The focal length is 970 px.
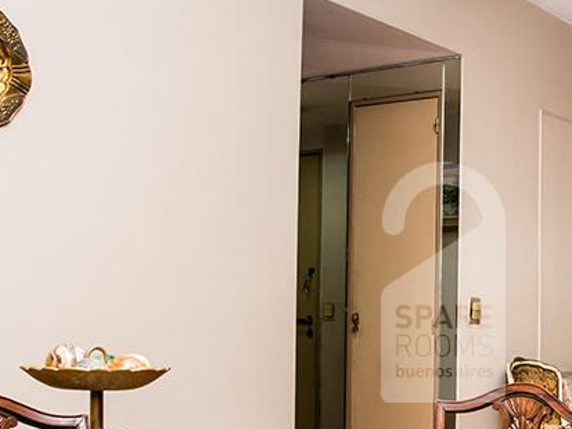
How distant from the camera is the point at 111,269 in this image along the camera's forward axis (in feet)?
10.3

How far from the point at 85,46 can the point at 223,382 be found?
1.22m

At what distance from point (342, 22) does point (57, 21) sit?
5.22 feet

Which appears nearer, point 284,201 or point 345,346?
point 284,201

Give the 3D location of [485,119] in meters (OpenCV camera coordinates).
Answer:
(0.99, -0.48, 4.80)

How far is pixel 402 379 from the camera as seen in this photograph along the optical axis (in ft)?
16.2

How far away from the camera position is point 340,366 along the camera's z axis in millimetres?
5872

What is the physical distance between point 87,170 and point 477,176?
2236mm

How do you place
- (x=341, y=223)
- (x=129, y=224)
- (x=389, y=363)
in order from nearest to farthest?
(x=129, y=224), (x=389, y=363), (x=341, y=223)

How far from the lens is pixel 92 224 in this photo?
310 cm

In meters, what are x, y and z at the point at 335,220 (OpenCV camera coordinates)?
(0.33, 0.04, 6.32)

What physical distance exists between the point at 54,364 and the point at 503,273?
354cm

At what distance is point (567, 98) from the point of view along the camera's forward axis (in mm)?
5452

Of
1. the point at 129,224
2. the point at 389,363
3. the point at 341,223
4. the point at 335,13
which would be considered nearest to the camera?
the point at 129,224

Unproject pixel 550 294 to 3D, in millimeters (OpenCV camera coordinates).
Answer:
(1448, 433, 5182)

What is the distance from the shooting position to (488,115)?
4818mm

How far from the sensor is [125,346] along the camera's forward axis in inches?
125

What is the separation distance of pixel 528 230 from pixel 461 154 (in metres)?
0.69

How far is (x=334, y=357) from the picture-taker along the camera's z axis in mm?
5873

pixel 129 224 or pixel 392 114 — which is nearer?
pixel 129 224

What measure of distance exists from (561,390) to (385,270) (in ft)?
3.67

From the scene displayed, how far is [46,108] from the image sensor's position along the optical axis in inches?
118

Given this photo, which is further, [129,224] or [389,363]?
[389,363]
